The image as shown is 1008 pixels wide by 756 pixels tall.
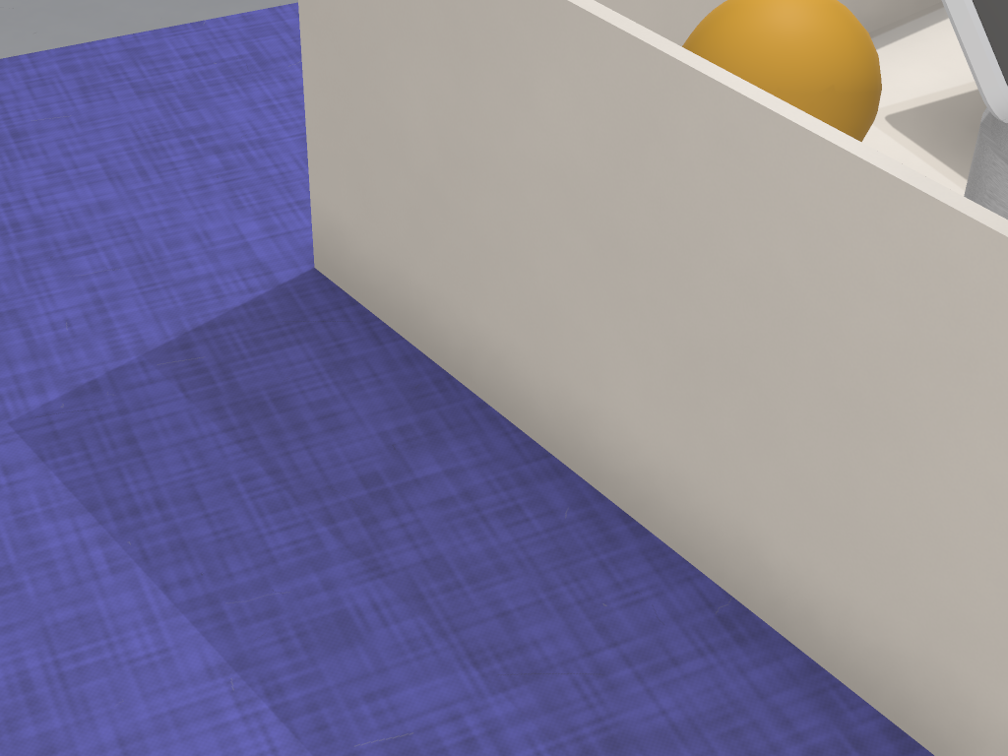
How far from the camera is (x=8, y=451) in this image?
576mm

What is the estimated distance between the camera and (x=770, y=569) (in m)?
0.508

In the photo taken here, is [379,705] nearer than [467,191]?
Yes

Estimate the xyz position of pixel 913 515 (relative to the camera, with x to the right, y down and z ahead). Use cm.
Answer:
(11.0, 3.7, 44.8)

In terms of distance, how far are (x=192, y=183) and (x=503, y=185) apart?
0.720 ft

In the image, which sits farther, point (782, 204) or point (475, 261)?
point (475, 261)

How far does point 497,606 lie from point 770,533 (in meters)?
0.089

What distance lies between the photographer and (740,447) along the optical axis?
19.50 inches

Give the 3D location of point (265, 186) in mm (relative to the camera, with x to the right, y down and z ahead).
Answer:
(-102, -82, 712)

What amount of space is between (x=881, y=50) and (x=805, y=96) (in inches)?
8.74

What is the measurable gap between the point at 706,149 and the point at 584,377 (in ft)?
0.373

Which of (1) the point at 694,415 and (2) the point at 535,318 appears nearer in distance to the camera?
(1) the point at 694,415

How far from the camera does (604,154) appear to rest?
1.610 ft

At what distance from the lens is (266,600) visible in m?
0.523

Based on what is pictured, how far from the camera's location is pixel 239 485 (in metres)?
0.565

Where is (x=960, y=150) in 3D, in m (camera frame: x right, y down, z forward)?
(0.202, -0.101, 0.741)

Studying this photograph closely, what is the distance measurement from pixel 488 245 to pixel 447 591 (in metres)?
0.117

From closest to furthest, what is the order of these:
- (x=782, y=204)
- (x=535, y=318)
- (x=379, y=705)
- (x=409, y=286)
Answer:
(x=782, y=204) → (x=379, y=705) → (x=535, y=318) → (x=409, y=286)

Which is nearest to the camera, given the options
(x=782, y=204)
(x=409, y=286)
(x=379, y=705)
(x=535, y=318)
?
(x=782, y=204)

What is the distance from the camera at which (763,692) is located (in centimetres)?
49.9

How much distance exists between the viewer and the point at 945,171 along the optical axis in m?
0.727

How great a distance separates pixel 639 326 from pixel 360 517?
11.7cm

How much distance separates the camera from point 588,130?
0.493 metres
